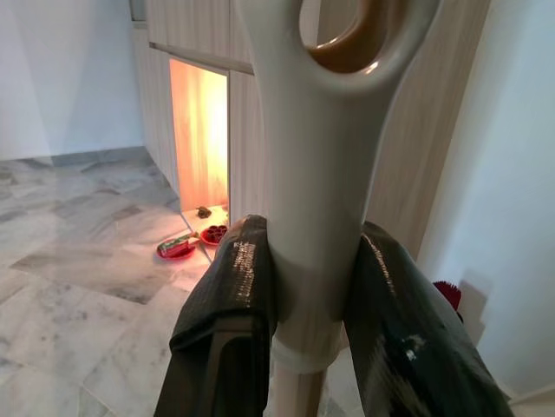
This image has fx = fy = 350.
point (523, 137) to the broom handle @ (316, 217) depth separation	72.6 centimeters
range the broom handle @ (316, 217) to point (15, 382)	124.5 centimeters
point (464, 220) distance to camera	93.6 centimeters
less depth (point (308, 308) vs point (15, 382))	point (308, 308)
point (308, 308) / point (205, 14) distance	115.2 centimeters
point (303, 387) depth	10.3 centimeters
